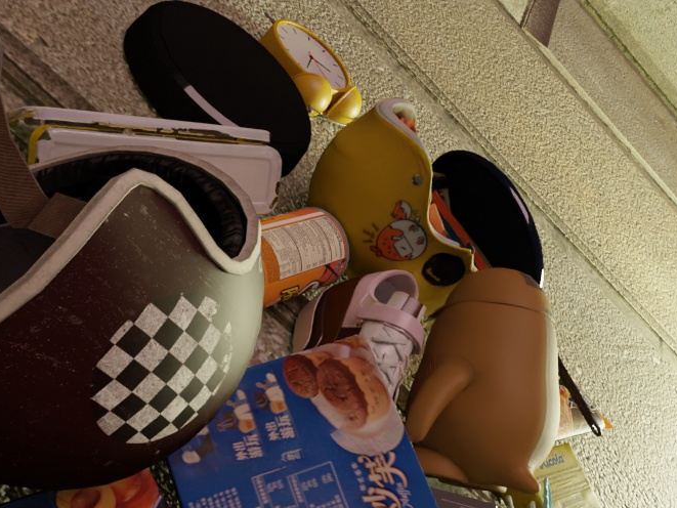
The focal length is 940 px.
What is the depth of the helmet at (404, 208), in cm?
95.0
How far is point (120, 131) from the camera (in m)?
0.725
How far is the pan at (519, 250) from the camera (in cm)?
104.4
